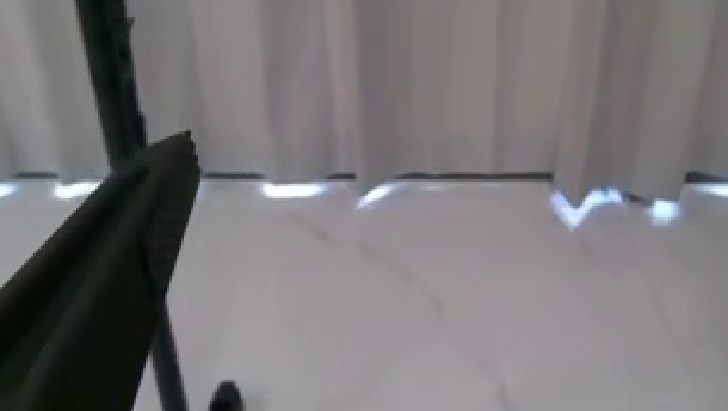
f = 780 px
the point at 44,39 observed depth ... 4.6 ft
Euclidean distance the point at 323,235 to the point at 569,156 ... 1.6 ft
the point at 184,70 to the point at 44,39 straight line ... 0.8 ft
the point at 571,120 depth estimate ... 4.6 ft
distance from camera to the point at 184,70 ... 4.5 ft
